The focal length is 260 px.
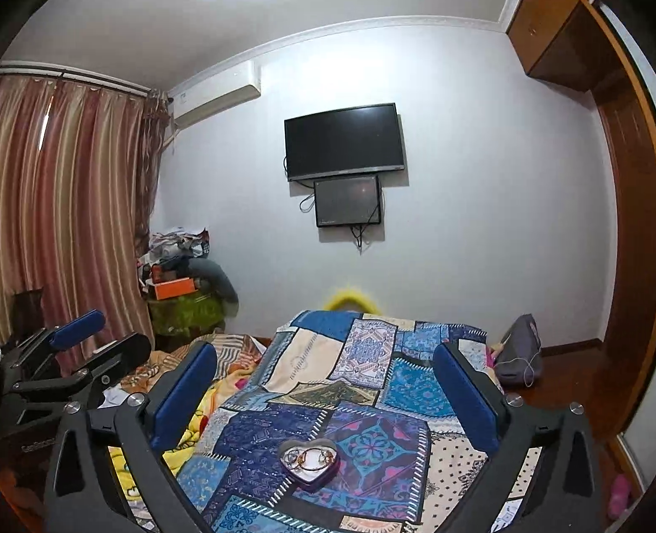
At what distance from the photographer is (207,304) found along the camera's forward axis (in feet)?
5.694

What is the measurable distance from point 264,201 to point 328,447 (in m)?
1.628

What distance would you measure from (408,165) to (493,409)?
5.187 feet

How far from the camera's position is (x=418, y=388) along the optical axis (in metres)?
0.662

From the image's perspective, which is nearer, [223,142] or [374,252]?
[374,252]

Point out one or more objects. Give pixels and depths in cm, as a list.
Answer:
- grey pouch (519, 352): 115.6 cm
- yellow blanket (192, 435): 48.7 cm

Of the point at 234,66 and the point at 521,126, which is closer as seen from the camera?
the point at 521,126

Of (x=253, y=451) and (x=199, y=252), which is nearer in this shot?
(x=253, y=451)

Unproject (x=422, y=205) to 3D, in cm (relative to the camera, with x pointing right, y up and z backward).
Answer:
(56.4, 36.5, -145.3)

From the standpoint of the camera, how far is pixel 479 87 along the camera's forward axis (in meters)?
1.190

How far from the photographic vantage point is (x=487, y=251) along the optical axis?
1.379 m

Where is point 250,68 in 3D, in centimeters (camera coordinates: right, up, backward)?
(-56.5, 147.6, -144.5)

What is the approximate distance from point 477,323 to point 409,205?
2.885 feet

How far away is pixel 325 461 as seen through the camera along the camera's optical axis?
330 millimetres

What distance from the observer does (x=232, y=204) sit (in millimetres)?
1800

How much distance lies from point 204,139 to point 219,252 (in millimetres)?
969

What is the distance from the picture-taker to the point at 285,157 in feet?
5.371

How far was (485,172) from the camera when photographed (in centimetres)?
130.1
